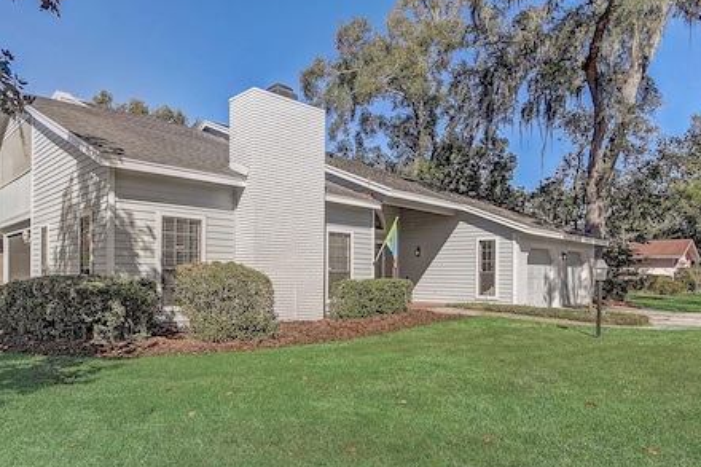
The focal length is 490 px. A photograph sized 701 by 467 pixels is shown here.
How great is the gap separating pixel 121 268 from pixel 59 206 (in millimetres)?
3115

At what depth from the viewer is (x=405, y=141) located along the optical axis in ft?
90.5

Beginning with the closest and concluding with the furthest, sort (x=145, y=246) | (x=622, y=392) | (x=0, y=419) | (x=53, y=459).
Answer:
(x=53, y=459)
(x=0, y=419)
(x=622, y=392)
(x=145, y=246)

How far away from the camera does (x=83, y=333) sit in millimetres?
7269

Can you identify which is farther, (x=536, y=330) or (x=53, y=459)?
(x=536, y=330)

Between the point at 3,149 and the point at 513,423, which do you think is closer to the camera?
the point at 513,423

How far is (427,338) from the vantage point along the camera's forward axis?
27.7 ft

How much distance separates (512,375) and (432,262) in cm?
1040

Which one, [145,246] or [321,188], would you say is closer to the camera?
[145,246]

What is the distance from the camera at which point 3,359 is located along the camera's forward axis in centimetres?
621

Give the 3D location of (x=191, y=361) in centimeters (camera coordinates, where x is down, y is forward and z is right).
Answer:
(169, 631, -210)

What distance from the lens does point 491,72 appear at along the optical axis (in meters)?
17.7

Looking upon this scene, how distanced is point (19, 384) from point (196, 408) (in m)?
2.26

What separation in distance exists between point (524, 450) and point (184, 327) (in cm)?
713

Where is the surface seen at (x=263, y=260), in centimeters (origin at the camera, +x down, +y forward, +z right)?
(57, 998, -180)

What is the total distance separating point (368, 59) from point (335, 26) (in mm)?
2608

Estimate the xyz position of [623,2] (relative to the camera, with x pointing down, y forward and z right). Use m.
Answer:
(-5.95, 13.44, 7.05)

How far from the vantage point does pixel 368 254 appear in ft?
41.7

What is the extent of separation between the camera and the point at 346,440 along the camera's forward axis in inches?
138

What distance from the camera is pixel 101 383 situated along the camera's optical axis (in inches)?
199

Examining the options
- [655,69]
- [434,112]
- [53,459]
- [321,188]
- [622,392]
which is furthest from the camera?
[434,112]

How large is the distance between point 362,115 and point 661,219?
607 inches

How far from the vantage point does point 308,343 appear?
7965 mm
